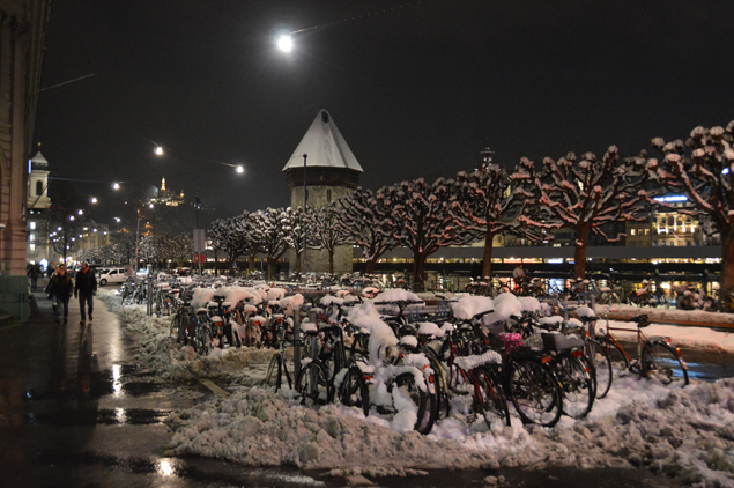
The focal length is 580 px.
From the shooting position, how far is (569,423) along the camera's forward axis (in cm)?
626

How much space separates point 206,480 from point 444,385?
8.59 feet

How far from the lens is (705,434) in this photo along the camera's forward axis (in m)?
5.53

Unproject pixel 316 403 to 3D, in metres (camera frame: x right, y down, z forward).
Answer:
(-0.61, 1.90, 6.96)

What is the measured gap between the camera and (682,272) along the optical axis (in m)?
30.1

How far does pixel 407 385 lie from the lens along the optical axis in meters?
6.05

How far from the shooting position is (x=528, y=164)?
27.8m

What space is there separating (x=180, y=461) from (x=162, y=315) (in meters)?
15.1

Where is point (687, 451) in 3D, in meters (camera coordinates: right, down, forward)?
(2.89, 1.87, 5.26)

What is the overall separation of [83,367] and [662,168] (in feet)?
68.2

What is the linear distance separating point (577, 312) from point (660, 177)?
49.3ft

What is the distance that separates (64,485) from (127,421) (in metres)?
2.06

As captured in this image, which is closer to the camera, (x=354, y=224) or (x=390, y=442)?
(x=390, y=442)

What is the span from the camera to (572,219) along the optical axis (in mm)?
26344

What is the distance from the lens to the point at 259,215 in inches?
2323

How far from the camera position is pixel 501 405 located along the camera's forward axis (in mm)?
6223

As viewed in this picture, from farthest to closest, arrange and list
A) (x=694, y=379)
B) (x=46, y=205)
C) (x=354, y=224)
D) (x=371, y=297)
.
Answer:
1. (x=46, y=205)
2. (x=354, y=224)
3. (x=371, y=297)
4. (x=694, y=379)

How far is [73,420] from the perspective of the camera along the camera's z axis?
701 cm

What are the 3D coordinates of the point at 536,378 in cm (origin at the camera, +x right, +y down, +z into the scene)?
(186, 147, 636)

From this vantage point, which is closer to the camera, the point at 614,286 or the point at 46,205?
the point at 614,286

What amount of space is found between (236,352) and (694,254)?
106 feet

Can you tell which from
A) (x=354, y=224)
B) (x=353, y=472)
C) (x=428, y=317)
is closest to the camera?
(x=353, y=472)

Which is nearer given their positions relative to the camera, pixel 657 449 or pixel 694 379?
pixel 657 449
